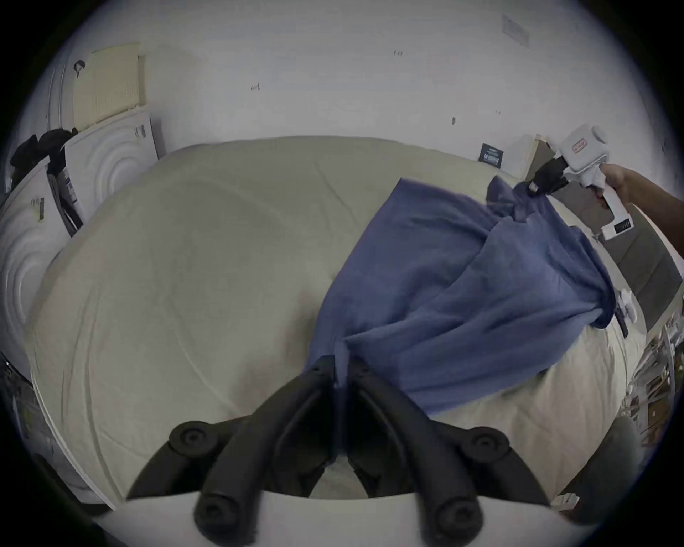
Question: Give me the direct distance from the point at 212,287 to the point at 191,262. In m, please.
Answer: 0.054

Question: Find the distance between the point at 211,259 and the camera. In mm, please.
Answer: 185

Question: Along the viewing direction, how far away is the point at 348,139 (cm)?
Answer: 74.2

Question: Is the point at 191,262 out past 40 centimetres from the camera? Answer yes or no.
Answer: no

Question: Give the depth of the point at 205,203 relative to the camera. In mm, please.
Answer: 266

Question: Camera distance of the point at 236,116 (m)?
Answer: 0.700

